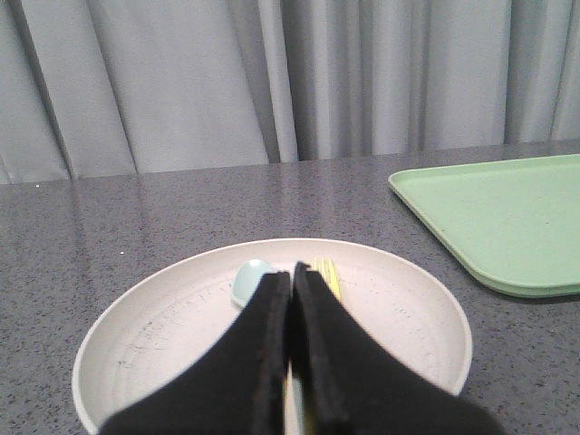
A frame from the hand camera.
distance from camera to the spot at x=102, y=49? 59.6 cm.
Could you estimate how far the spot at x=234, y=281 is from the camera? 31.2 cm.
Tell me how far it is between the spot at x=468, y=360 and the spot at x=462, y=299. 10.3 cm.
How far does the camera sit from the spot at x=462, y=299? 29.3 cm.
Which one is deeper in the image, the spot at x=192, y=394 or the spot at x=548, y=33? The spot at x=548, y=33.
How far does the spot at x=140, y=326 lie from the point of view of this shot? 26.9 cm.
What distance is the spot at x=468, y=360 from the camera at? 19.6 cm.
